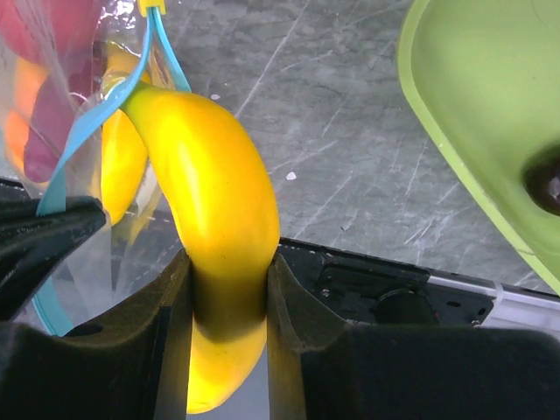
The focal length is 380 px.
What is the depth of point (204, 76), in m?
0.340
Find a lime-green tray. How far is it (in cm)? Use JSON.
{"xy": [504, 60], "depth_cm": 31.1}
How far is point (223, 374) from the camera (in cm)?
14.7
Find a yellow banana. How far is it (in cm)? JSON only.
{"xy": [203, 153], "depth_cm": 11.8}
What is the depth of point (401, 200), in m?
0.384
